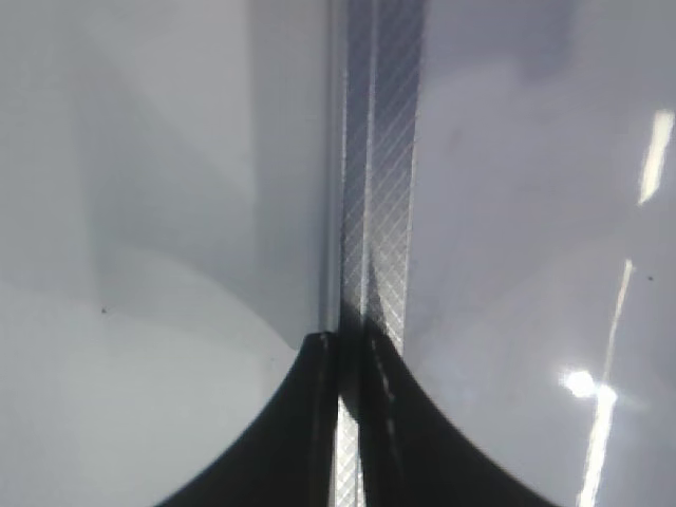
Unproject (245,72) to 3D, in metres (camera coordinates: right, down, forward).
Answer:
(-0.019, -0.034, 0.108)

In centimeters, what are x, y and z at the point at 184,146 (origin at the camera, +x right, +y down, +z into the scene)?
(-3.3, -1.9, 11.1)

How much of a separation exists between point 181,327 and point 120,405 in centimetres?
2.5

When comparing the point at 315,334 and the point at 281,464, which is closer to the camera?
the point at 281,464

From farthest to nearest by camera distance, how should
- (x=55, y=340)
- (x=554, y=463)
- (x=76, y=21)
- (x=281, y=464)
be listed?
(x=554, y=463)
(x=55, y=340)
(x=76, y=21)
(x=281, y=464)

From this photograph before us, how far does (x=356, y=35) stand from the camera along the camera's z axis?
0.350ft

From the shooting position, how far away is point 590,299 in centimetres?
13.9

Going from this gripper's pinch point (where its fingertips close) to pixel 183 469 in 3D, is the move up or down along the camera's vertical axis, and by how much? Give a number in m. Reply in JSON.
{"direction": "down", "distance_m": 0.026}

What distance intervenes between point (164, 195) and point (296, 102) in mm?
35

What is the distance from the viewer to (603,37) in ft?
0.382

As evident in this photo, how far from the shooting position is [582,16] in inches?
4.48

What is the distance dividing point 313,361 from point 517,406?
0.075 meters

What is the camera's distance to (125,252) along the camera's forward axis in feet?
0.380

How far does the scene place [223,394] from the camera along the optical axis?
0.133 meters

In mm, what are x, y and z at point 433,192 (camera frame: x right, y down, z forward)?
(22, -10, 121)

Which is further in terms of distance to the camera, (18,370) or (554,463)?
(554,463)

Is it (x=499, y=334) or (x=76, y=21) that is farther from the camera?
(x=499, y=334)

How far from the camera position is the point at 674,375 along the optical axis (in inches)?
6.10

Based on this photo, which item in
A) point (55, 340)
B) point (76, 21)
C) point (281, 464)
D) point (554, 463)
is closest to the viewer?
point (281, 464)

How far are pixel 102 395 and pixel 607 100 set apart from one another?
0.455 feet

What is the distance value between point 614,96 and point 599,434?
0.099 m

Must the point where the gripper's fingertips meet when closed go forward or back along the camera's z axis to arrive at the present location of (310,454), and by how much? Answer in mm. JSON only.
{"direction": "back", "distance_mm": 46}

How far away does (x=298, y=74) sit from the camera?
0.109 m

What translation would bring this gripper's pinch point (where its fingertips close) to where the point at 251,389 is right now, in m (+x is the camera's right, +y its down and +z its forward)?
(-0.025, 0.004, 0.014)

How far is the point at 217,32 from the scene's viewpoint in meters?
0.104

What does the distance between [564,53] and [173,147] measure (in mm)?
88

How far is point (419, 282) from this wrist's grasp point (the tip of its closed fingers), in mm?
31
